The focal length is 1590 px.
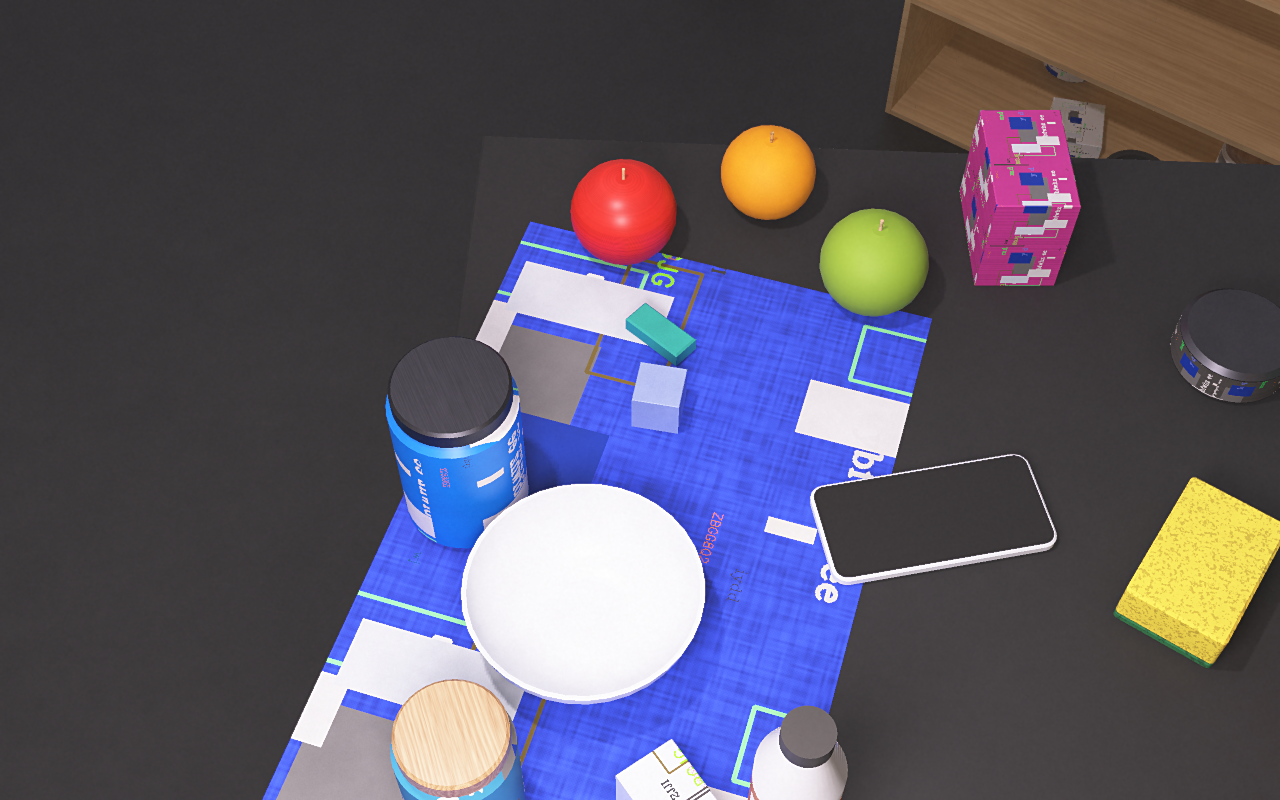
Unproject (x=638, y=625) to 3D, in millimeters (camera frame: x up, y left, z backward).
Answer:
(-149, 1, -1050)

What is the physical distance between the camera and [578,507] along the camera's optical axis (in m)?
1.07

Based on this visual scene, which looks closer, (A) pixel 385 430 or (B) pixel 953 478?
(B) pixel 953 478

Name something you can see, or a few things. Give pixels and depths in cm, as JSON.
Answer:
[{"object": "bottle", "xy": [800, 759], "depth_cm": 83.6}, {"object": "jar", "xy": [456, 745], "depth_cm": 89.1}]

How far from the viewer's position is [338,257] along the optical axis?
2.16 m

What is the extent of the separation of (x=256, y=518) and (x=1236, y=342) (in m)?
1.20

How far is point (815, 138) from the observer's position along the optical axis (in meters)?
2.29

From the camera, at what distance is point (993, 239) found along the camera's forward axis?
117.5 centimetres

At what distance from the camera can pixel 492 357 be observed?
3.306 feet

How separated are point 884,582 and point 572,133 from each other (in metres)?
1.34

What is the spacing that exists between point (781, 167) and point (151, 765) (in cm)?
101.9

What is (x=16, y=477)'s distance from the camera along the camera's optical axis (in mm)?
1957

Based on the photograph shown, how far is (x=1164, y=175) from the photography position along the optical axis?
1.29 meters

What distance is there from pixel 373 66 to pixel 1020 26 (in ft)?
3.08

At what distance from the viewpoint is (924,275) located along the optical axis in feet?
3.83

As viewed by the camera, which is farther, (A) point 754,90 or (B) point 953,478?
(A) point 754,90

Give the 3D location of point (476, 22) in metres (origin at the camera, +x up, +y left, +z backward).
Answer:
(0.575, 0.249, -2.424)

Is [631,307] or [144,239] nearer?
[631,307]
